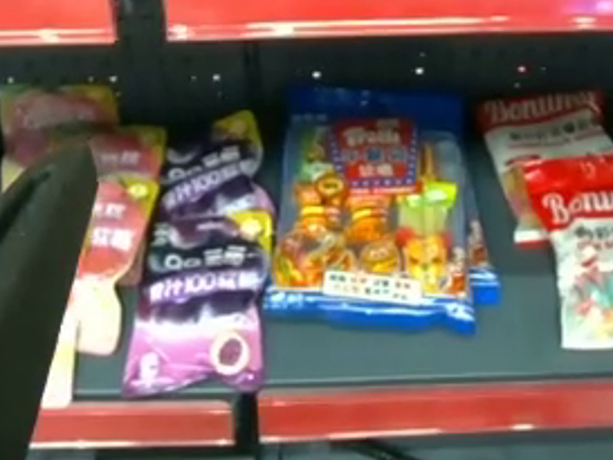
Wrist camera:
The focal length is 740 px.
Width across the purple packet seen at (207, 256), please. 3.5 inches.
